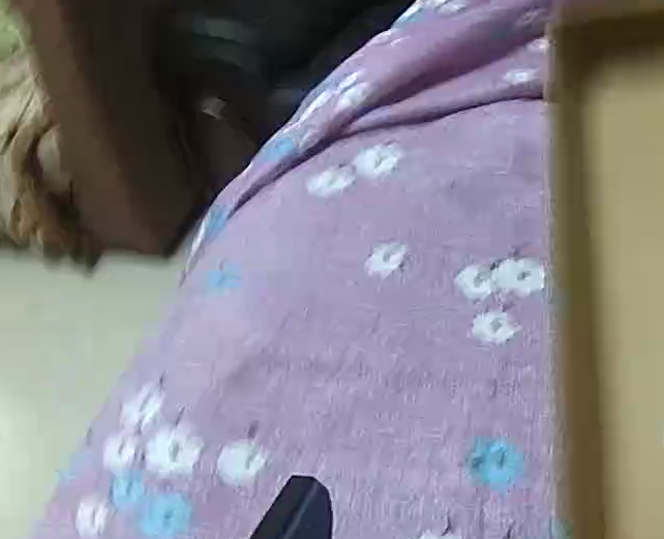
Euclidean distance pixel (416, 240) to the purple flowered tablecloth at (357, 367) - 0.084 m.
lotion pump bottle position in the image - Not in this picture.
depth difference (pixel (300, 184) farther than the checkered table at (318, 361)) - Not in the image.
